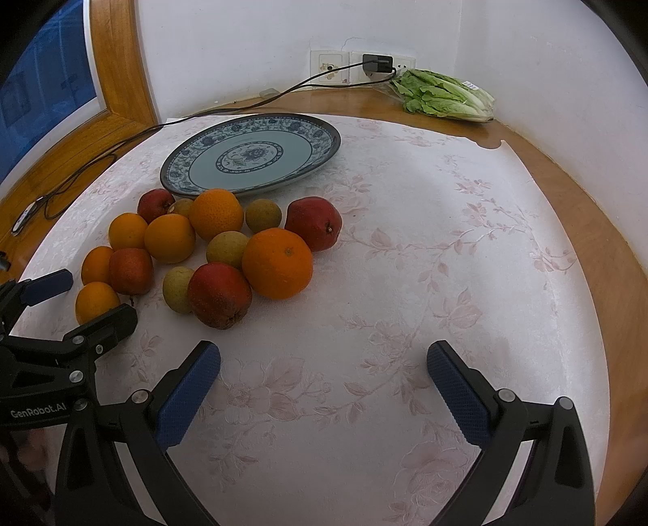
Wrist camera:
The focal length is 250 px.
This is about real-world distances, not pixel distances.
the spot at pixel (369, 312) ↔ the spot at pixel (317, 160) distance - 14cm.
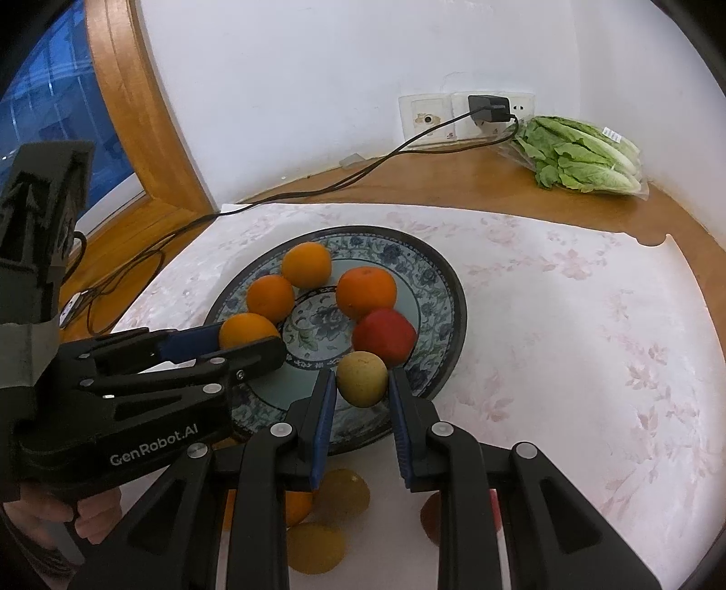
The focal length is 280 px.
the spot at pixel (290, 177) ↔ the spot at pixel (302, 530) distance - 44cm.
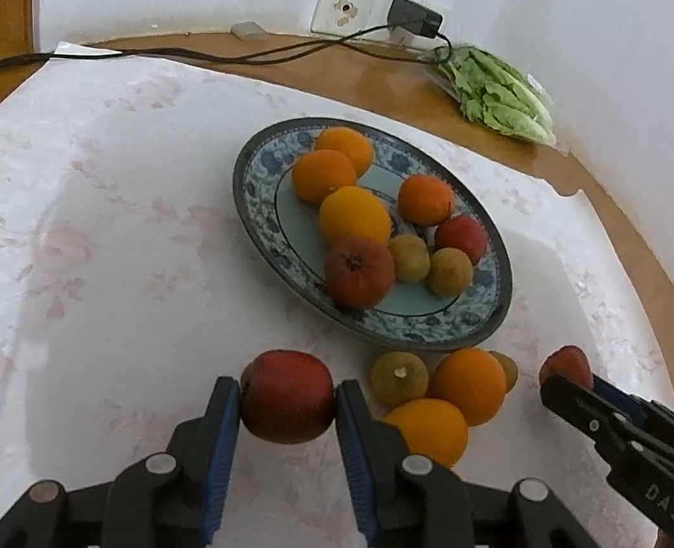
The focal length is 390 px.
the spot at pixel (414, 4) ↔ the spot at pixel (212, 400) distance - 55cm.
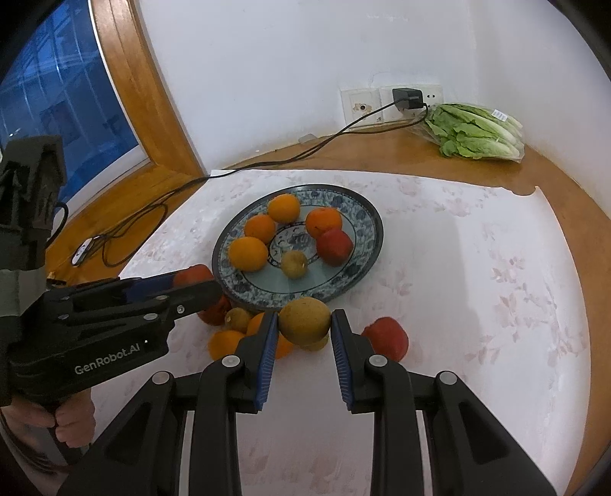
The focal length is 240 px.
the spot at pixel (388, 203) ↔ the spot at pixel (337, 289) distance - 14cm.
